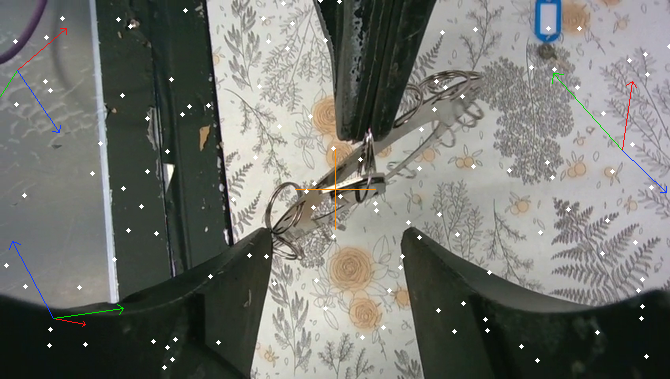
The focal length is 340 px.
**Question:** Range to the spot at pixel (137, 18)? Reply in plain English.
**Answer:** About 36.2 cm.

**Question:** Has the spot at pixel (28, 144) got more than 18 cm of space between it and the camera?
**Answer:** Yes.

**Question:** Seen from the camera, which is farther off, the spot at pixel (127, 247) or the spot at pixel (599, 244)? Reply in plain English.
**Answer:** the spot at pixel (127, 247)

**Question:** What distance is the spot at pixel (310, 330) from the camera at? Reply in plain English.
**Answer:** About 31.4 cm.

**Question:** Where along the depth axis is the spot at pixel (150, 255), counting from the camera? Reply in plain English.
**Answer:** Roughly 33.5 cm.

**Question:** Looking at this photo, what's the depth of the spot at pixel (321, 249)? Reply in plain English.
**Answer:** Close to 32.0 cm.

